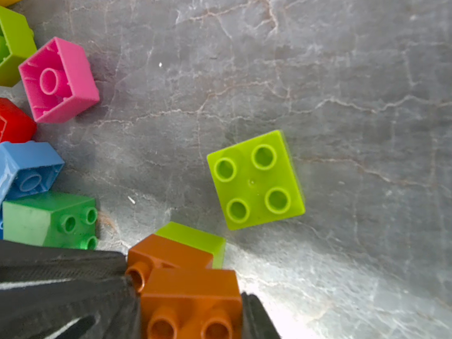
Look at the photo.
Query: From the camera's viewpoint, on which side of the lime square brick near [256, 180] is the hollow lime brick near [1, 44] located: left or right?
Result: left
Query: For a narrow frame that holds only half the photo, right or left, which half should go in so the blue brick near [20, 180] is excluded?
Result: right
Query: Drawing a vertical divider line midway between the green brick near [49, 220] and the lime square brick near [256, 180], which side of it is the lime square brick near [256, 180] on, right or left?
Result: right
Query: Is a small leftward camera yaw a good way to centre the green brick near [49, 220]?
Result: yes
